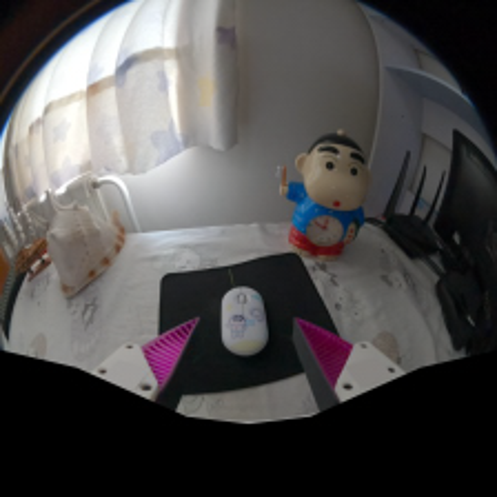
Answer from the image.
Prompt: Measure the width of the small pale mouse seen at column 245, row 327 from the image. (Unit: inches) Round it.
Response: 2 inches

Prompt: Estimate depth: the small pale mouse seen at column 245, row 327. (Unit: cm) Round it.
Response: 23 centimetres

